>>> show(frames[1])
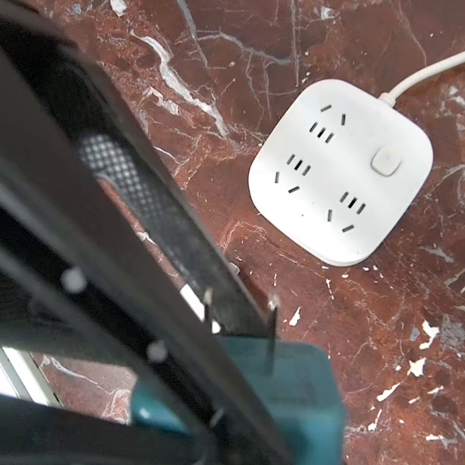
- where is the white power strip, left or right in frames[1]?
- Right
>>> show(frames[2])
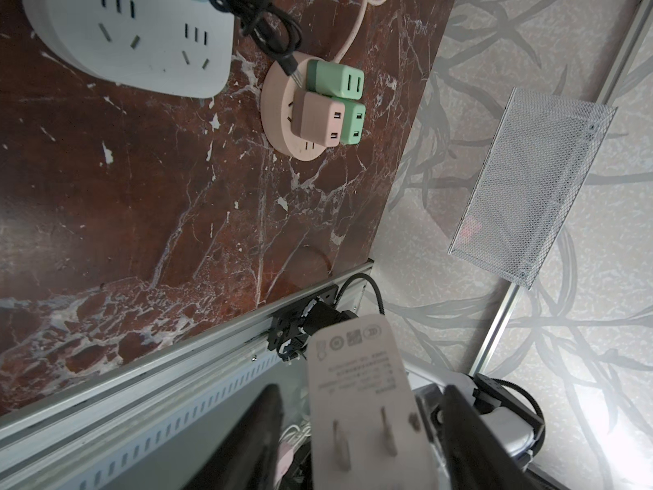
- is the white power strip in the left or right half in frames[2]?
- Left
